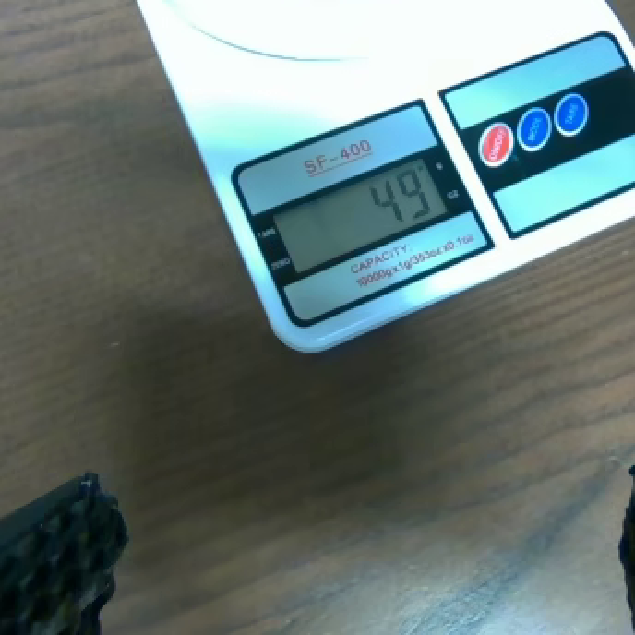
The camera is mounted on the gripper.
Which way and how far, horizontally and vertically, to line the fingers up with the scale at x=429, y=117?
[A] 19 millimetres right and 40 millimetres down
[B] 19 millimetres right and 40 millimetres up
B
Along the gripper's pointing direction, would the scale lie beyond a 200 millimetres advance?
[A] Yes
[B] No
B
